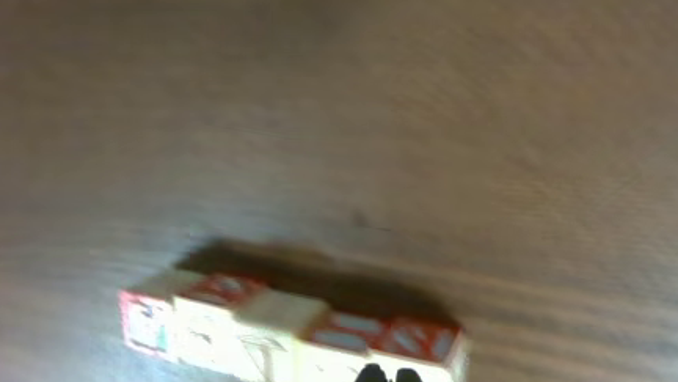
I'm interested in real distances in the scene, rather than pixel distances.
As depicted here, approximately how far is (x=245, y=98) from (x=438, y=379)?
13.7cm

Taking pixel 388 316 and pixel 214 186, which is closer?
pixel 388 316

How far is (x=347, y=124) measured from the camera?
0.664 ft

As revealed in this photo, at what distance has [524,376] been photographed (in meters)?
0.19

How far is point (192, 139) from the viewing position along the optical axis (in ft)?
0.78

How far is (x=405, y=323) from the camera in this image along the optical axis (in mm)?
204

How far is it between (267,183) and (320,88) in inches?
1.91

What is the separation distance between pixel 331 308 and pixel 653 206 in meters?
0.13

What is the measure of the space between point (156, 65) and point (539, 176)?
0.566 ft

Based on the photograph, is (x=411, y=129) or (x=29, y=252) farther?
(x=29, y=252)

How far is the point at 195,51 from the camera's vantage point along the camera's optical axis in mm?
227

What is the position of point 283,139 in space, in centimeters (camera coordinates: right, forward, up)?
(-2.3, 21.7, 2.2)

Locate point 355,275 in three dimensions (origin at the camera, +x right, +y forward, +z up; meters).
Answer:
(0.007, 0.215, -0.036)

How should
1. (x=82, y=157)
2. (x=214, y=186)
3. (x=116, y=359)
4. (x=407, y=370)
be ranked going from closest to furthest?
(x=407, y=370)
(x=214, y=186)
(x=82, y=157)
(x=116, y=359)

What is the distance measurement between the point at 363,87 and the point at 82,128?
0.15 m

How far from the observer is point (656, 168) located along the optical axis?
6.15 inches

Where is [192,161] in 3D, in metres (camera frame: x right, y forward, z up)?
(-0.066, 0.241, 0.013)

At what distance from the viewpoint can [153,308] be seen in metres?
0.23

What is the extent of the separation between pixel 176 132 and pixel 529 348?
0.586 ft

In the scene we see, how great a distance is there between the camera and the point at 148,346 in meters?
0.24

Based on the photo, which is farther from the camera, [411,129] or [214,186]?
[214,186]

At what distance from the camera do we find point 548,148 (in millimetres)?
170

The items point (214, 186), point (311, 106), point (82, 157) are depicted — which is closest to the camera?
point (311, 106)
